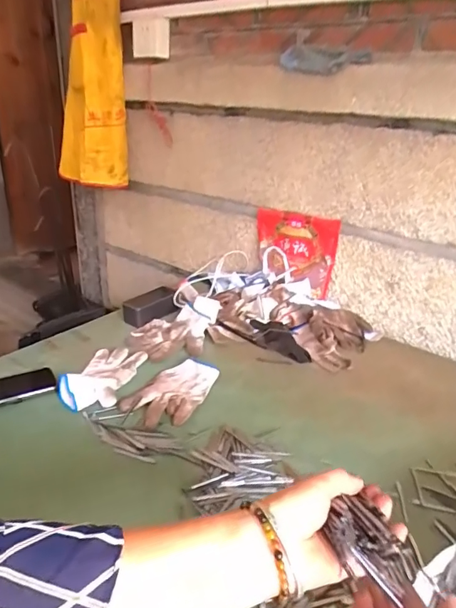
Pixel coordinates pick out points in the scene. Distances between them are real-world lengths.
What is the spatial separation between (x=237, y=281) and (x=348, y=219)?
0.304 m

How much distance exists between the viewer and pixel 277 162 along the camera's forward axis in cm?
107.9

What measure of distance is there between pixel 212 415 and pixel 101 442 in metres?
0.178

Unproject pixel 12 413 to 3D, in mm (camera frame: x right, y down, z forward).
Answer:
(-345, 175, 723)

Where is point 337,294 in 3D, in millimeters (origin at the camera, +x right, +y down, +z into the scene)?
(255, -23, 1048)

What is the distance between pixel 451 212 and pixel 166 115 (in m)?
0.737

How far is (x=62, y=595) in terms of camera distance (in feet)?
0.789

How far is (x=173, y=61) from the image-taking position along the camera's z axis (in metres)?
1.151

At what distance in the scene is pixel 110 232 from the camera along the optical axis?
1513 millimetres

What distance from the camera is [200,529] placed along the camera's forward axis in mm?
298

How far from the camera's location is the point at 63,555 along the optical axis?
10.03 inches

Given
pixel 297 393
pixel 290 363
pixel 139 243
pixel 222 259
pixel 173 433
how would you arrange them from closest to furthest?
pixel 173 433
pixel 297 393
pixel 290 363
pixel 222 259
pixel 139 243

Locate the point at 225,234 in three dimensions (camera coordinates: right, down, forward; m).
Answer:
(-0.008, -0.185, 1.210)

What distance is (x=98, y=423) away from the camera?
2.336 feet

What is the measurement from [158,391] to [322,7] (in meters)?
0.779

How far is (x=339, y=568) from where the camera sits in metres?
0.317

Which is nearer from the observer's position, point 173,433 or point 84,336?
point 173,433

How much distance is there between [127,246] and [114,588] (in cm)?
131.0

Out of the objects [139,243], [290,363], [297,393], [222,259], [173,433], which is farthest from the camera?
[139,243]

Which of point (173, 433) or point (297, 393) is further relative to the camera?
point (297, 393)

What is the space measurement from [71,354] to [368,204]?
68.6 centimetres

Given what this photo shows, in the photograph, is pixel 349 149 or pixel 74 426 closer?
pixel 74 426

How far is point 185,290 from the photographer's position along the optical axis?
3.509 ft
